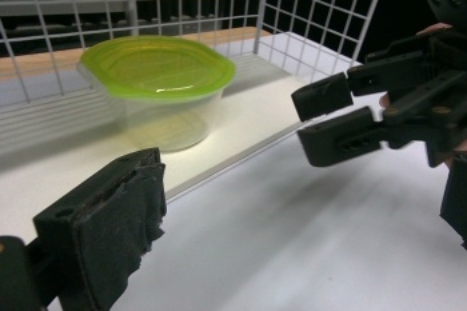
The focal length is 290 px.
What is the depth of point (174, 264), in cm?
18.1
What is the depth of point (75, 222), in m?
0.054
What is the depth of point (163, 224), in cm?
20.2
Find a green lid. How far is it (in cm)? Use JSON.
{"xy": [147, 67], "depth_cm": 23.2}
